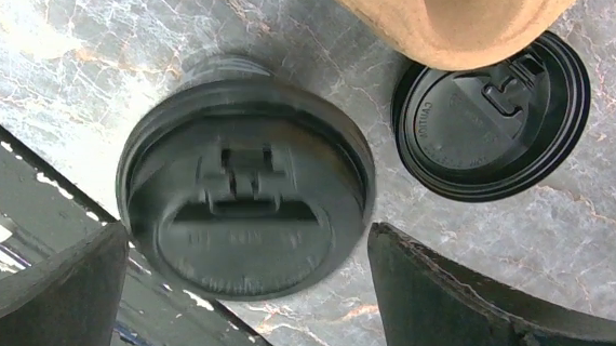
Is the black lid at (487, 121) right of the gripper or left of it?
right
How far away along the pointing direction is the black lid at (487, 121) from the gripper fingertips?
roughly 3.8 inches
